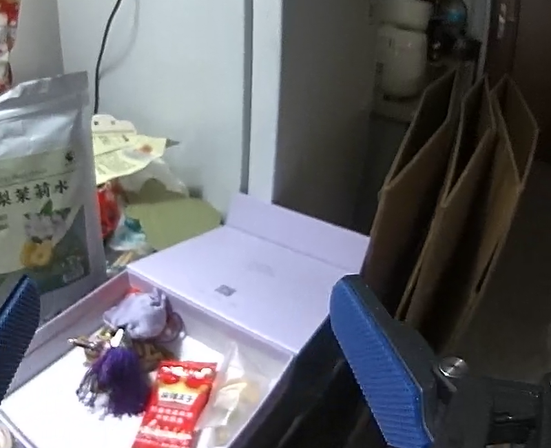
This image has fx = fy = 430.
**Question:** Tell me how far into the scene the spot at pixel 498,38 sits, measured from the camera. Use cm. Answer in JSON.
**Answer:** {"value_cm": 265.6}

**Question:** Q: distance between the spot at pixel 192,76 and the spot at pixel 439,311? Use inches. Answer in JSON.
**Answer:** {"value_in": 25.7}

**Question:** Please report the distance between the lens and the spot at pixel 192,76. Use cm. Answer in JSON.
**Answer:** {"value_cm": 59.1}

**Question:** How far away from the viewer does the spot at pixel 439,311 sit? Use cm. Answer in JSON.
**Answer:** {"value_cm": 81.7}

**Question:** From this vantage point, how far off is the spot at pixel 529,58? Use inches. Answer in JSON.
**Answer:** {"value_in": 102.7}

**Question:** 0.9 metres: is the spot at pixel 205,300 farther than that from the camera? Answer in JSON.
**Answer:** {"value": false}

